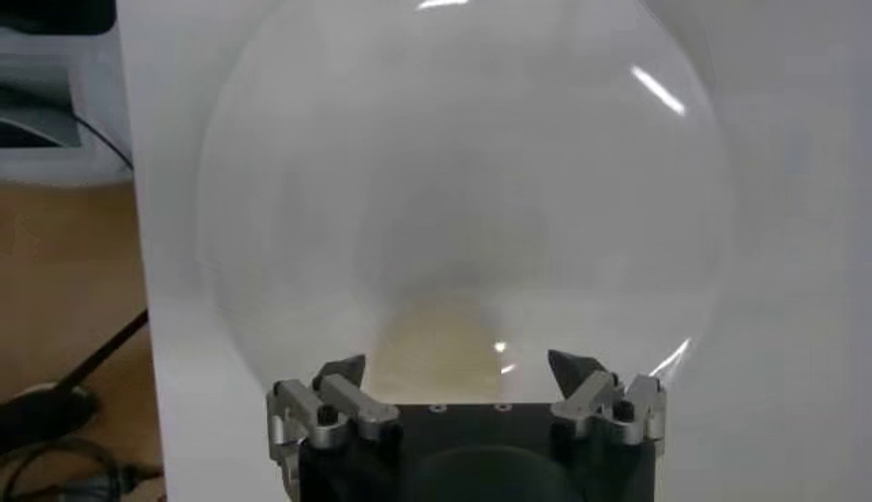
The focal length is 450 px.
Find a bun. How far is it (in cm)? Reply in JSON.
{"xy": [443, 348], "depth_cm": 28.0}
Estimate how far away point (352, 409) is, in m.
0.157
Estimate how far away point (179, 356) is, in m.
0.266
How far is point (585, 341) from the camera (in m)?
0.293
